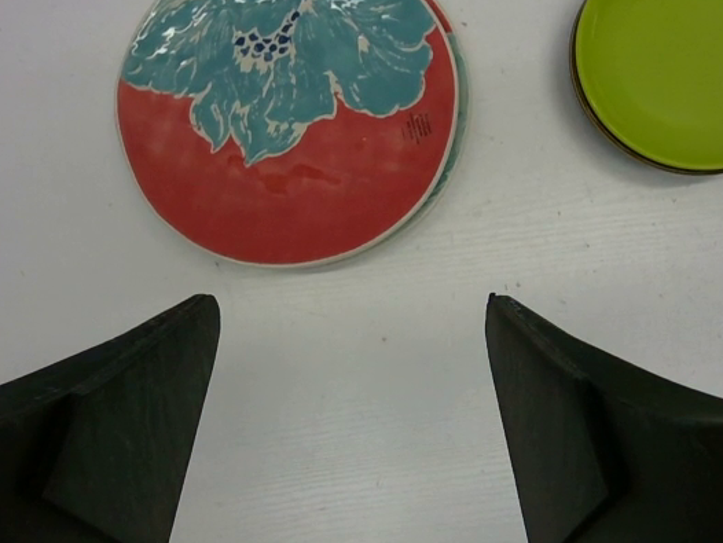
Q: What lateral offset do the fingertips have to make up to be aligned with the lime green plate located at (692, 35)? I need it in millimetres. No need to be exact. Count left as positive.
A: -212
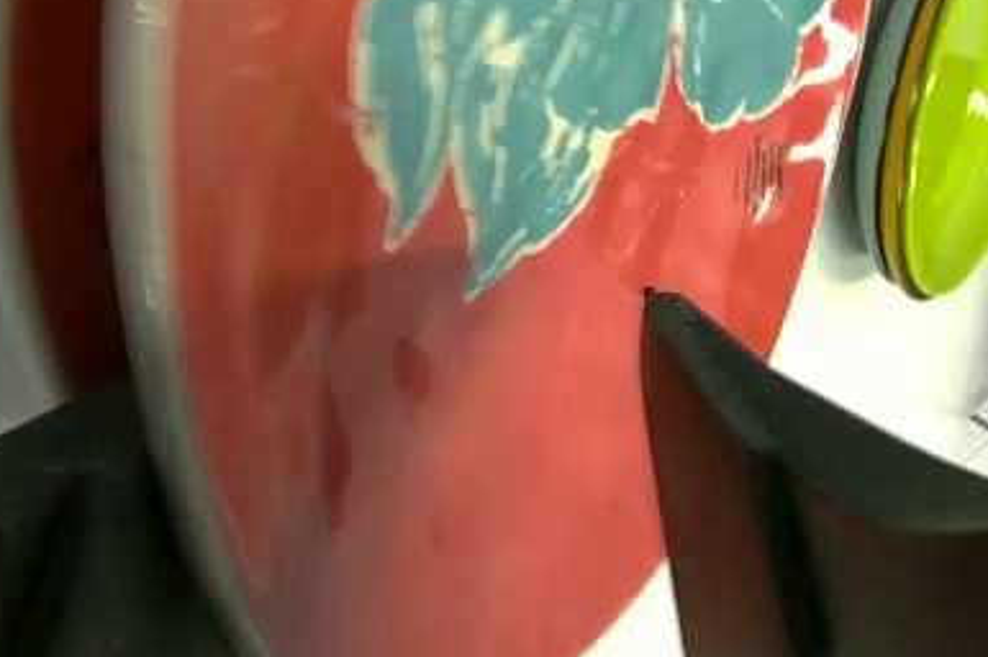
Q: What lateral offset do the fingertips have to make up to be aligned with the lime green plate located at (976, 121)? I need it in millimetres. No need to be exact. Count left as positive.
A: -191
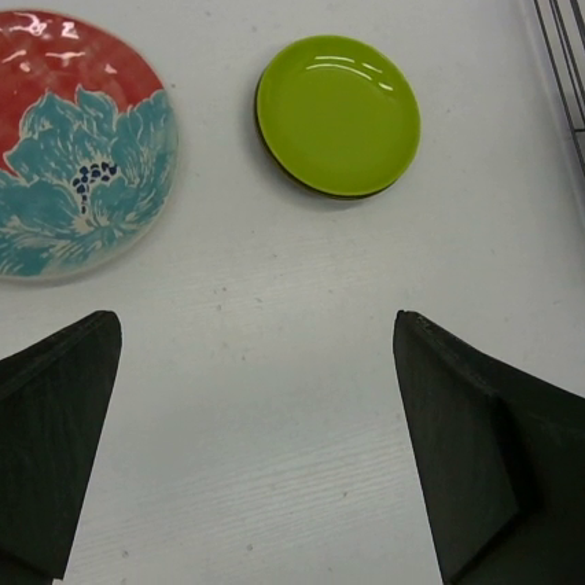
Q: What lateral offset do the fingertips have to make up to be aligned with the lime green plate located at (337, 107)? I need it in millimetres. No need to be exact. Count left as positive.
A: -61
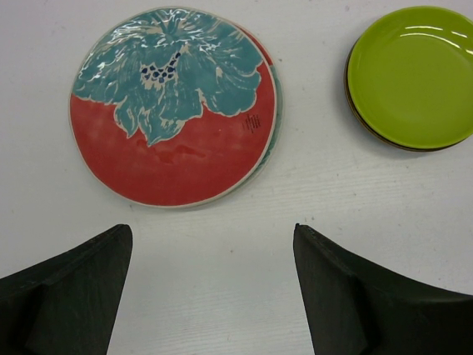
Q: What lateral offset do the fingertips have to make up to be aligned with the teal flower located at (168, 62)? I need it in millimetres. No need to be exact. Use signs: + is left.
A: +53
